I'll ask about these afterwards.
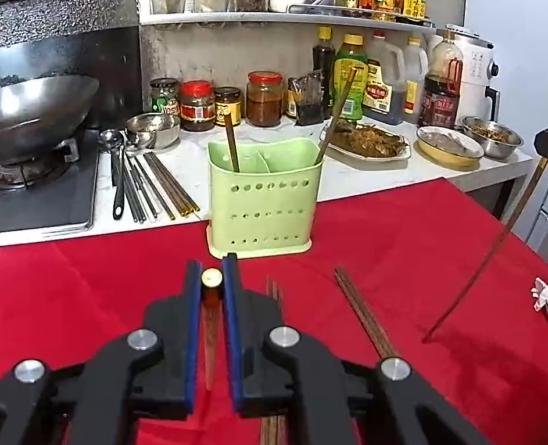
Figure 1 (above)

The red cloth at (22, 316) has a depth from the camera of 34 cm.
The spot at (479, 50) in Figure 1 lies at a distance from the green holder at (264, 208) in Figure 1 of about 89 cm.
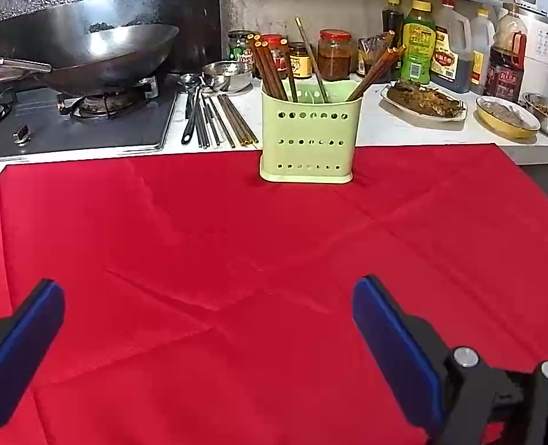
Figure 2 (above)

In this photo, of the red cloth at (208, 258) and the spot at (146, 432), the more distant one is the red cloth at (208, 258).
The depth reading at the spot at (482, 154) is 62 cm.
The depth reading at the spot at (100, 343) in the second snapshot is 31 cm.
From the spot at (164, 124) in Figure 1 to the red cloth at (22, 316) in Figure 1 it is 53 cm.
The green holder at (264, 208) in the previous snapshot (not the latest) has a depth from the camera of 44 cm.
